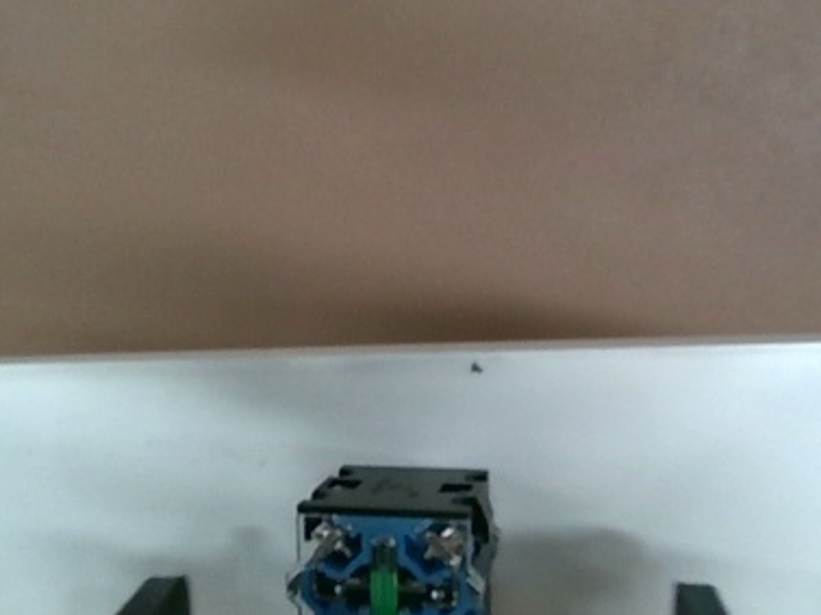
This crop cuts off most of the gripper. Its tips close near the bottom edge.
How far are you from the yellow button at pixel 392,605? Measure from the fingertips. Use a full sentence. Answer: The Euclidean distance from the gripper fingertips to the yellow button at pixel 392,605 is 1.3 centimeters.
